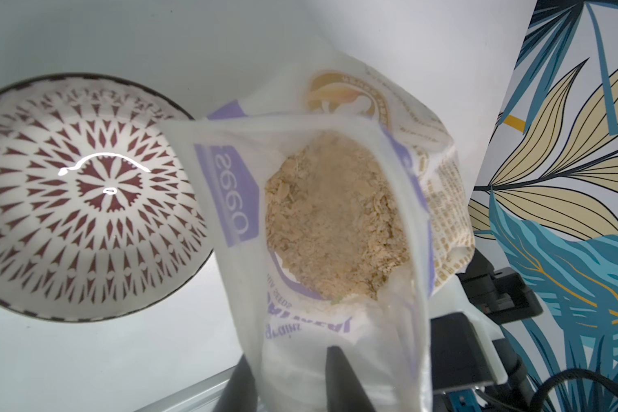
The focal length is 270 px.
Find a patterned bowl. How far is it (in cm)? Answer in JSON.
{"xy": [67, 224], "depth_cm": 15.5}
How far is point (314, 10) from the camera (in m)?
0.22
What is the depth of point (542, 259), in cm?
48.7
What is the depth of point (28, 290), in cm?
12.8
